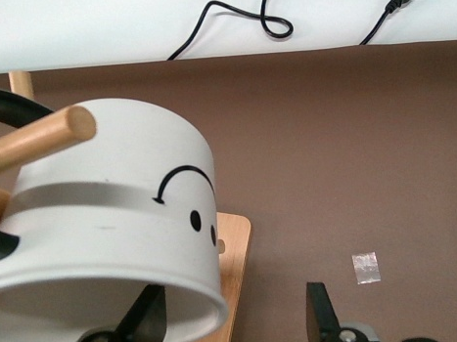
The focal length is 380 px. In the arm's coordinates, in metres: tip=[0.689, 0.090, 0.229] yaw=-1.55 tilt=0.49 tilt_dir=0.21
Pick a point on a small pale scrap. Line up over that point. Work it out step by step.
Small pale scrap: pixel (366, 264)
Going straight down, the gripper lands at: (235, 301)
Error right in the image ≈ 0.096 m
Error up in the image ≈ 0.041 m
Image right, in the arm's axes = (cos(yaw), sin(yaw)) = (cos(-1.55), sin(-1.55)) = (0.021, -1.000)
Image up, in the arm's axes = (-sin(yaw), cos(yaw)) = (1.000, 0.021)
Move = error right × image right + error up × image up = 0.096 × (0.021, -1.000) + 0.041 × (1.000, 0.021) = (0.043, -0.095) m
Target = tip + move = (0.689, 0.090) + (0.043, -0.095) = (0.732, -0.005) m
Distance to move = √(0.043² + (-0.095)²) = 0.104 m
Lined up before the move (within 0.02 m)? 0.104 ≥ 0.02, so no
